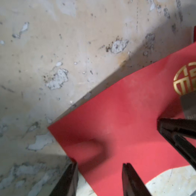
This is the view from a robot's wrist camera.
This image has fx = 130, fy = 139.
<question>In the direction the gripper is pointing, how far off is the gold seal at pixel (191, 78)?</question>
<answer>0.040 metres or so.</answer>
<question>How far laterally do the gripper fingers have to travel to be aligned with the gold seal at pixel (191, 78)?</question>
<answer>That's 0.076 metres to the right.</answer>
